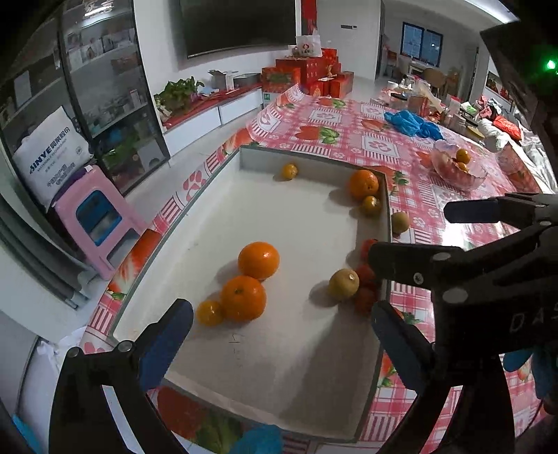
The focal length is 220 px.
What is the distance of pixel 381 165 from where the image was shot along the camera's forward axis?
328 mm

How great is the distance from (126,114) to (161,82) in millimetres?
492

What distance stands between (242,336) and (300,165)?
0.750 feet

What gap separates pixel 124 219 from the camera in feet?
2.766

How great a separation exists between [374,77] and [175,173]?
14.796ft

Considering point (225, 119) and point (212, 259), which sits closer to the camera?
point (212, 259)

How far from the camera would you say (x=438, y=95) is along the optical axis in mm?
2920

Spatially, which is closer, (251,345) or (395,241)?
(251,345)

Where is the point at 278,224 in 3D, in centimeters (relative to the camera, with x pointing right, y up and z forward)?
(-0.3, 1.6, 24.4)

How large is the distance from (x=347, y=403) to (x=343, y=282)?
10.4 cm

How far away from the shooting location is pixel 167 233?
0.641 feet

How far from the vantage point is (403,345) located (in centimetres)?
6.9

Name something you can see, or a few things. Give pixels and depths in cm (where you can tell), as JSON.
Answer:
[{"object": "shallow white tray", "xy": [300, 349], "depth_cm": 16.0}, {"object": "glass bowl", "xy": [454, 170]}, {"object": "pink stool", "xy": [98, 216], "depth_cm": 72.3}, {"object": "yellow-brown fruit", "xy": [344, 285], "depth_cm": 17.0}, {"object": "brown fruit", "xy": [400, 222], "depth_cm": 22.3}]

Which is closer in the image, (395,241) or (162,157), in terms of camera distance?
(395,241)

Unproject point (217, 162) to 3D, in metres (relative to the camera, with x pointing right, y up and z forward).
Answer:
(-0.094, 0.113, 0.293)

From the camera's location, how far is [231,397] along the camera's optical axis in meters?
0.134

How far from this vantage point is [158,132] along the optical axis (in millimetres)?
1144

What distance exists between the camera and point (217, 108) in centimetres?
147.3
